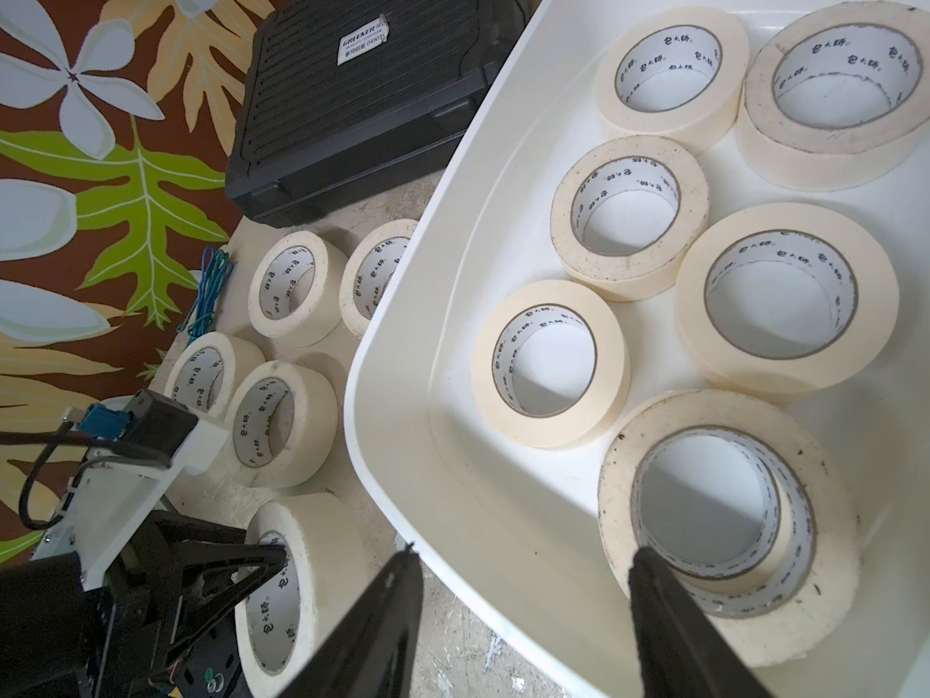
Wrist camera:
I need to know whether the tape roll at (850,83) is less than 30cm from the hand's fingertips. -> No
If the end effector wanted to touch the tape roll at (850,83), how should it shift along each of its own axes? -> 24.4cm right, then 12.3cm up, then 28.3cm forward
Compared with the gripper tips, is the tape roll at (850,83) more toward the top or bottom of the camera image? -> Top
